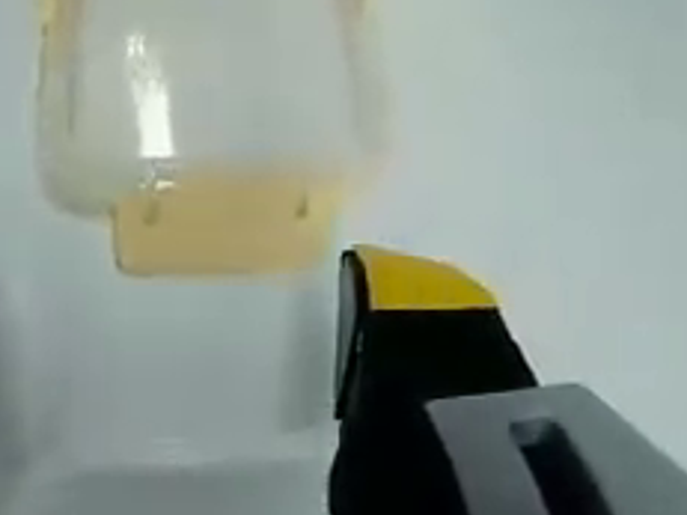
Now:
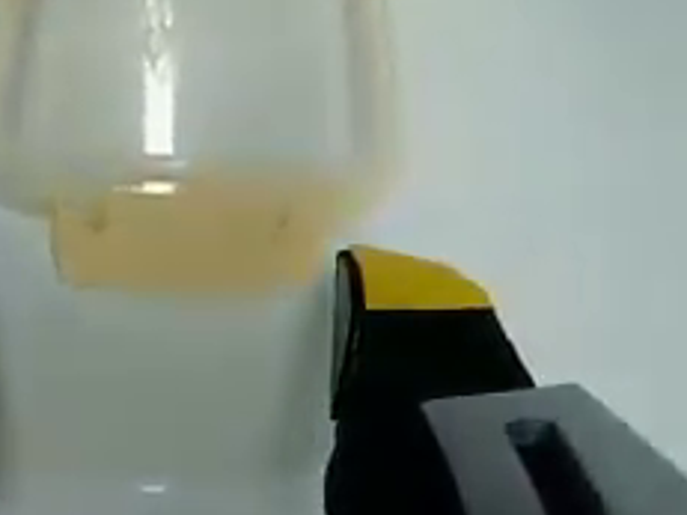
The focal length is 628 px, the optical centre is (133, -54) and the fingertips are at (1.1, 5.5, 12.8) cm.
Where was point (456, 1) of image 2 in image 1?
[432, 15]
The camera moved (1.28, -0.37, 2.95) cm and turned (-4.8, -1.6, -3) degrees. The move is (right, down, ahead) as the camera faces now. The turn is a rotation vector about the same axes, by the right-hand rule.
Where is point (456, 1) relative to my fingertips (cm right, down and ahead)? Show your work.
Same point in image 1: (432, 15)
Lens distortion: too large to triangulate
Estimated depth ≈ 17.3 cm
Right of the camera ≈ 9.8 cm
Down from the camera ≈ 1.7 cm
From the fingertips = (right, down, depth) - fingertips = (9.8, 1.7, 17.3) - (1.1, 5.5, 12.8) = (8.7, -3.8, 4.5) cm
Would the fingertips close on that exact spot? no
